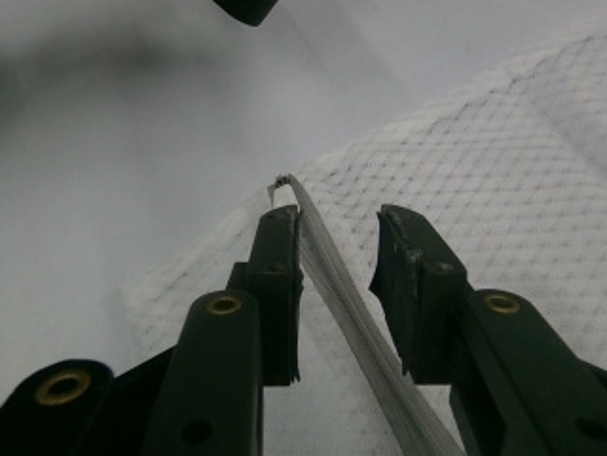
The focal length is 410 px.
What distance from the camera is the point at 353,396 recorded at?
141 millimetres

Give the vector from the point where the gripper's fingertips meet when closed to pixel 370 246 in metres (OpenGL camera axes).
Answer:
(0.014, 0.001, -0.050)

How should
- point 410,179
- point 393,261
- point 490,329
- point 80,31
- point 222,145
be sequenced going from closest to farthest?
point 490,329, point 393,261, point 410,179, point 222,145, point 80,31

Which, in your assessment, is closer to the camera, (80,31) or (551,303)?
(551,303)

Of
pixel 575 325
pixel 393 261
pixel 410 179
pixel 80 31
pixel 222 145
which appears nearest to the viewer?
pixel 393 261

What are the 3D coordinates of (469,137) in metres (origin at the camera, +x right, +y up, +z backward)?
(0.071, 0.039, -0.175)

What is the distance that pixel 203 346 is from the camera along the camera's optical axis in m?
0.062

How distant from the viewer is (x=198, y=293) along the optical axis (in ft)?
0.561

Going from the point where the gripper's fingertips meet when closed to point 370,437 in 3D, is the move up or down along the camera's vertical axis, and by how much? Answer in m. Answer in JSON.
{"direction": "down", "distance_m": 0.060}

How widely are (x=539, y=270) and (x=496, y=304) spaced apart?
91mm

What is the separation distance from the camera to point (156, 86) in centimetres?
23.4

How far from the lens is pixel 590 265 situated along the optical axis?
140mm

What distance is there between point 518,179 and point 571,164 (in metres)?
0.021

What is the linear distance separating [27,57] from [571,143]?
1.048 feet

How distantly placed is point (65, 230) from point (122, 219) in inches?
1.20

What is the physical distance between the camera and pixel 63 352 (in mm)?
174

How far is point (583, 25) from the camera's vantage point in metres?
0.187

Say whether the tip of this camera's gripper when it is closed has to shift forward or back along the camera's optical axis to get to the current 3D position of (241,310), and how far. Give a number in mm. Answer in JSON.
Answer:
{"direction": "back", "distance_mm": 41}

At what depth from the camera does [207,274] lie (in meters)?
0.174

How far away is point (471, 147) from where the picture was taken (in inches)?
6.77

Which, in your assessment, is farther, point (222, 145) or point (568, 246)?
point (222, 145)

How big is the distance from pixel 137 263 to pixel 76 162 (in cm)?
7.8

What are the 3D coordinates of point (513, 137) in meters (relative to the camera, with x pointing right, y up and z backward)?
(0.088, 0.038, -0.169)

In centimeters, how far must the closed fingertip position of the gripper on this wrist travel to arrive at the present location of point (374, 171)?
7.6

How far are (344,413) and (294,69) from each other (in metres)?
0.167

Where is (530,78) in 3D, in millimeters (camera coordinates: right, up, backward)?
(101, 66, -180)

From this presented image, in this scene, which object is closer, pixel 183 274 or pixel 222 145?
pixel 183 274
